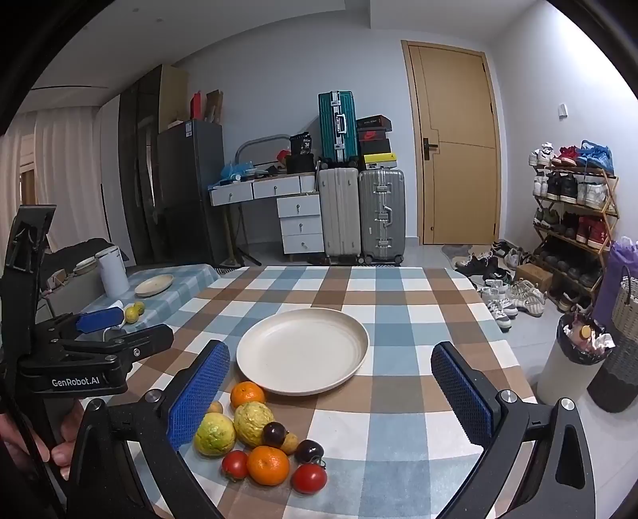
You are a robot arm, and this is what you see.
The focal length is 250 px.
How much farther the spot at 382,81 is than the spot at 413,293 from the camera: 1.35 m.
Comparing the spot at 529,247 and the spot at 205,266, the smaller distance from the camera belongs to the spot at 205,266.
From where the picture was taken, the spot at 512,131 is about 1.70 m away.
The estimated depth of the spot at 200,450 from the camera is 0.19 m.
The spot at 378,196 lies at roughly 1.85 m from the camera.
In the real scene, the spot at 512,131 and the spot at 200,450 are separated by 3.09 m, point to point.
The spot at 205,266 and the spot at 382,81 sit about 2.38 m from each other.
